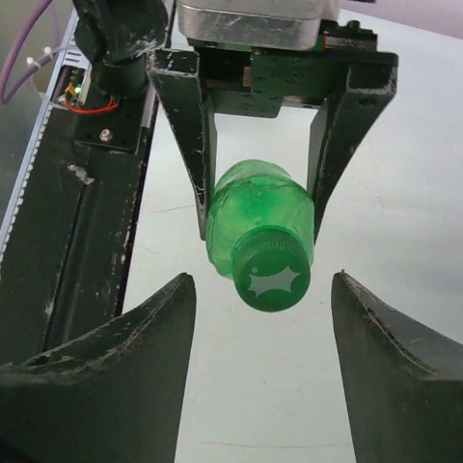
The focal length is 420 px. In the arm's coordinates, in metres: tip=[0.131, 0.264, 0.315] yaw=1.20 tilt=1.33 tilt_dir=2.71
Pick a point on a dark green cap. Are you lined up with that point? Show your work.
Dark green cap: pixel (273, 278)
Where the gripper would land if lowered straight down: (253, 293)
Error right in the picture ≈ 0.007 m
Error up in the picture ≈ 0.006 m
Picture right, in the arm's axes = (cos(yaw), sin(yaw)) = (cos(1.20), sin(1.20)) = (0.362, 0.932)
Picture up, in the arm's axes = (-sin(yaw), cos(yaw)) = (-0.932, 0.362)
Move = error right × picture right + error up × picture up = 0.007 × (0.362, 0.932) + 0.006 × (-0.932, 0.362) = (-0.003, 0.009) m
Goal = tip + move = (0.131, 0.264) + (-0.003, 0.009) = (0.128, 0.273) m
Length of the move = √((-0.003)² + 0.009²) = 0.009 m
Lined up (within 0.02 m)? 0.009 < 0.02, so yes
